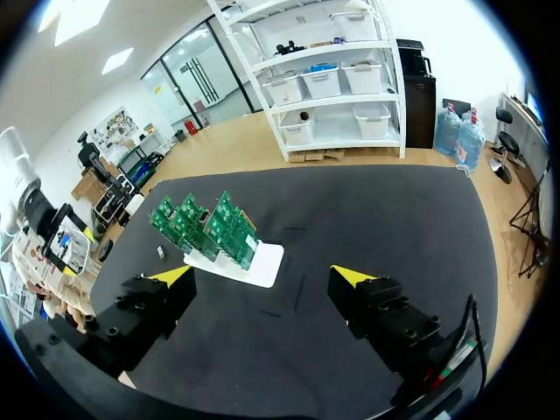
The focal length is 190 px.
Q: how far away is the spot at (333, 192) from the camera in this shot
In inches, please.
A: 14.2 in
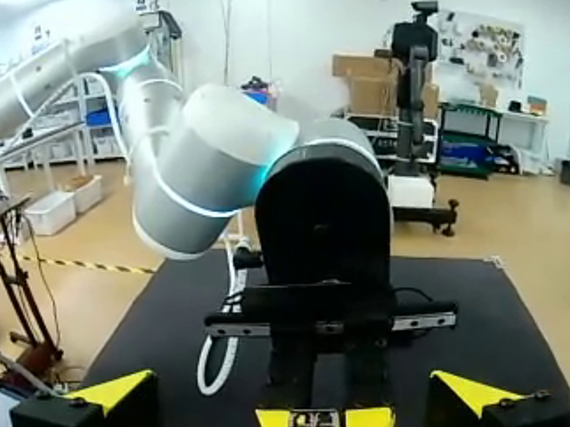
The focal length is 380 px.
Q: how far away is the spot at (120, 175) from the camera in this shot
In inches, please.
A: 147.2 in
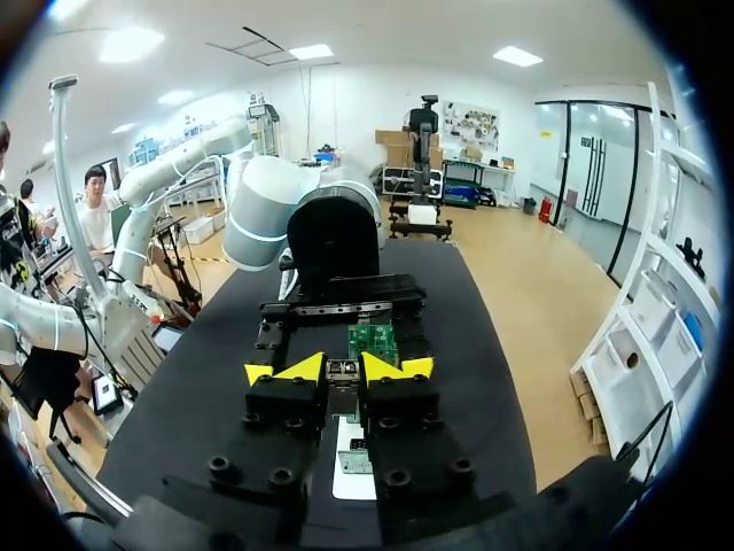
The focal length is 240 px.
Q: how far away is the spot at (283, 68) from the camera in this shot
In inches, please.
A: 117.3 in
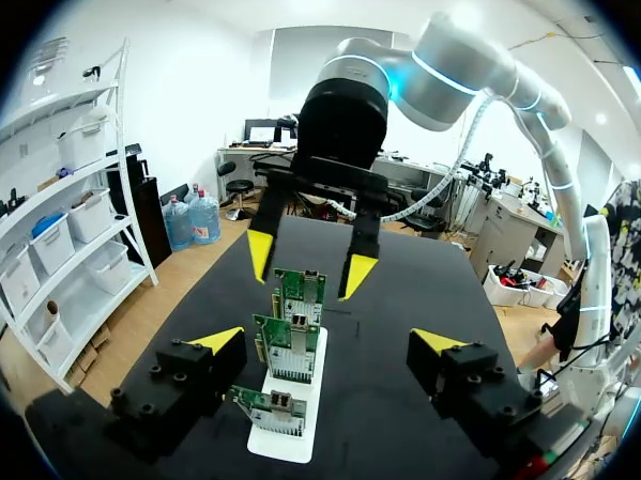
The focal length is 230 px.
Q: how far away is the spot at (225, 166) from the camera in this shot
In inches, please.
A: 88.4 in
